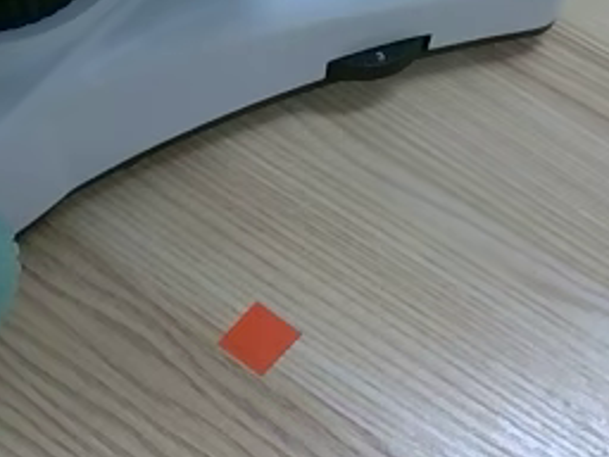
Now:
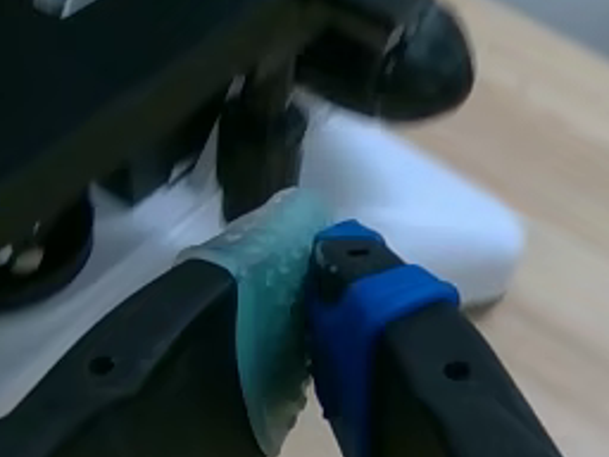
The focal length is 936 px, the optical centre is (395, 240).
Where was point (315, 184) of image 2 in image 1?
out of view
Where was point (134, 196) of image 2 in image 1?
out of view
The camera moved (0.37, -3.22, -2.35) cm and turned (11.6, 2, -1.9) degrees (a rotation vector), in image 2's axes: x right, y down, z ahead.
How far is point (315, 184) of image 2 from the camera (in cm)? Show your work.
In image 1: out of view, so can't triangulate
Estimated depth ≈ 37.3 cm
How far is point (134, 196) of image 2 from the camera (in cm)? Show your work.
In image 1: out of view, so can't triangulate
Estimated depth ≈ 32.3 cm
